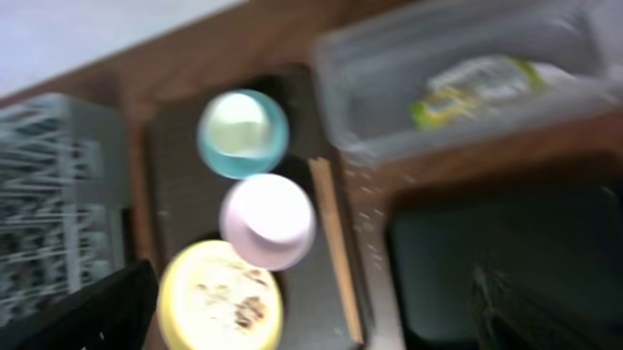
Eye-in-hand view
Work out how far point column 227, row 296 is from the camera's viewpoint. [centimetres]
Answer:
44.3cm
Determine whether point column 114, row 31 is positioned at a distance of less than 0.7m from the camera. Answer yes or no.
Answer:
yes
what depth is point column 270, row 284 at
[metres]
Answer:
0.427m
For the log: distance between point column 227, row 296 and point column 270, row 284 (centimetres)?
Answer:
6.8cm
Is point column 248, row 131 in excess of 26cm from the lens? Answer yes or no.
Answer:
yes
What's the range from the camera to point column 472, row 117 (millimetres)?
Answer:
356mm
